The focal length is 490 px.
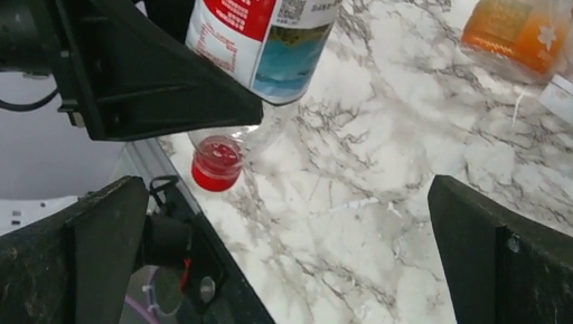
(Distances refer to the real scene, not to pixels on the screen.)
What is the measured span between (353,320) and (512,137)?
0.210 m

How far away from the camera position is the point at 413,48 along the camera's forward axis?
0.438 metres

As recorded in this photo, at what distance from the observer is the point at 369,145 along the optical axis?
1.503ft

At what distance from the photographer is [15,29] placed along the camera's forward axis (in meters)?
0.240

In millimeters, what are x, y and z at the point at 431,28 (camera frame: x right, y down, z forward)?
(132, -121, 426)

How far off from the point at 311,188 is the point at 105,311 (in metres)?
0.391

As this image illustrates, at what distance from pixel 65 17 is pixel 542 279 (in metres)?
0.208

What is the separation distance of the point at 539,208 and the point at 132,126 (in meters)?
0.274

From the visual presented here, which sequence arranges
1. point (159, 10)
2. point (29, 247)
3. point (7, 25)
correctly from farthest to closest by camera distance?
point (159, 10) → point (7, 25) → point (29, 247)

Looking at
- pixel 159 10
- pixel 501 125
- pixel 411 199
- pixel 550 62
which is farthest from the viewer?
pixel 411 199

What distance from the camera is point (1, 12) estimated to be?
0.239 meters

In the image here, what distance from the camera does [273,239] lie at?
53.7cm

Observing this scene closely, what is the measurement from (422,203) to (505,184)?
0.073 meters

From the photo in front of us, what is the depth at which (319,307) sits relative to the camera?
471 millimetres

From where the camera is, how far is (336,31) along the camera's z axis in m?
0.521

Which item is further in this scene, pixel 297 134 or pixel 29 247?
pixel 297 134

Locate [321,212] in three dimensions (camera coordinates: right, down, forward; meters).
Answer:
(0.036, 0.050, 0.490)

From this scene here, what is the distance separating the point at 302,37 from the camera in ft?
0.704

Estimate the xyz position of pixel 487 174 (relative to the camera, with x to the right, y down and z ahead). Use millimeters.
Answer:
(154, 10, 367)

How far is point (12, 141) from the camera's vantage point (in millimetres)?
770

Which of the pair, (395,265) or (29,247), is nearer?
(29,247)

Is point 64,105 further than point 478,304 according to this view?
Yes

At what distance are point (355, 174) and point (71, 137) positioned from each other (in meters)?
0.549
